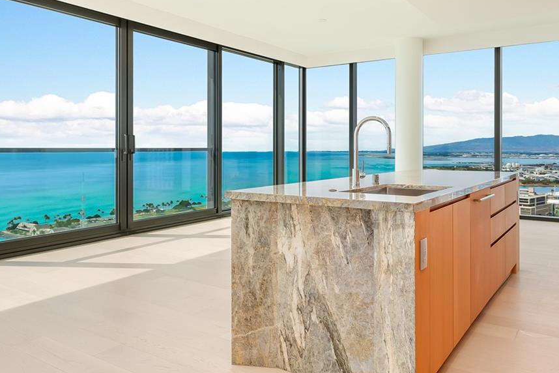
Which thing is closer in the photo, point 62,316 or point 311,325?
point 311,325

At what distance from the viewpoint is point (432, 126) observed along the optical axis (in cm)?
725

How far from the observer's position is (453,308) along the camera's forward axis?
2.36 metres

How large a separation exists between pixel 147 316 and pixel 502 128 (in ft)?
18.4

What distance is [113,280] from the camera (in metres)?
3.88

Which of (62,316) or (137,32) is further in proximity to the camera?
(137,32)

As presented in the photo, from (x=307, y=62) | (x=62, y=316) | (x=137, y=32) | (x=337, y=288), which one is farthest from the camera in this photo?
(x=307, y=62)

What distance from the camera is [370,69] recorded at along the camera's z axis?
7.99 meters

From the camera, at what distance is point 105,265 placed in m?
4.35

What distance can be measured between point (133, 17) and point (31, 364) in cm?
412

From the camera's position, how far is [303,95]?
28.3 ft

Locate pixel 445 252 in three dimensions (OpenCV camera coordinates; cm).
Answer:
(75, 29, 220)

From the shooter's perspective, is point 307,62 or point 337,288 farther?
point 307,62

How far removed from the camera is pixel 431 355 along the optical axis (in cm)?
208

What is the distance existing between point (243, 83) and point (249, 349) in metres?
5.65

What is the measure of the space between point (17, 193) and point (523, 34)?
6.35m

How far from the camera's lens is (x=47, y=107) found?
5005 millimetres

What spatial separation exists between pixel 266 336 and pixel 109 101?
4001 millimetres

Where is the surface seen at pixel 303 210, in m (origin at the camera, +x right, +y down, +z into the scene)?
(0.11, 0.10, 2.18)

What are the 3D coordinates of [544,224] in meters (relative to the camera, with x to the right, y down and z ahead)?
(3.41, 0.47, 6.24)

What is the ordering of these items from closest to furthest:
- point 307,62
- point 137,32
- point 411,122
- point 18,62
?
point 18,62 < point 137,32 < point 411,122 < point 307,62

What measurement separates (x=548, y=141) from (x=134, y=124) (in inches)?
212

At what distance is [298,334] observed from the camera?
2.26 metres
